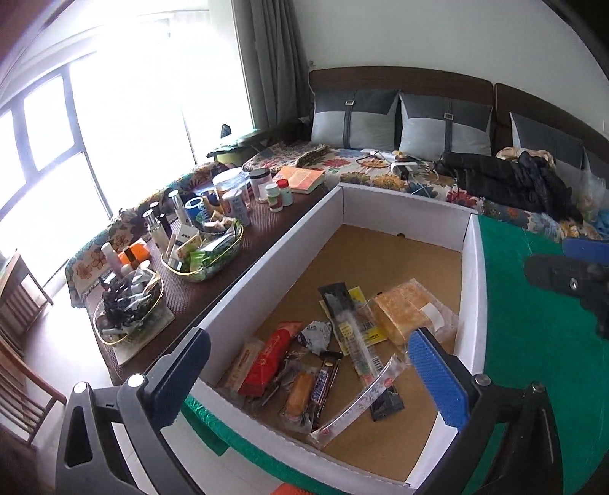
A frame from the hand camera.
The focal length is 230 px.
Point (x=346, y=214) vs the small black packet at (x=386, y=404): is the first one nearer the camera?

No

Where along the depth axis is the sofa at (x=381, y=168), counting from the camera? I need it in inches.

~40.5 inches

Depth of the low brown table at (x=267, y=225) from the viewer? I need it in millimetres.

~751 millimetres

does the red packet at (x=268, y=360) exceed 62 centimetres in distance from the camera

No

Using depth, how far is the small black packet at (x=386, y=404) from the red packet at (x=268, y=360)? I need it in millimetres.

~164 millimetres

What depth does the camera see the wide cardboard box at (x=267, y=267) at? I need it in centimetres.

~34.0 centimetres

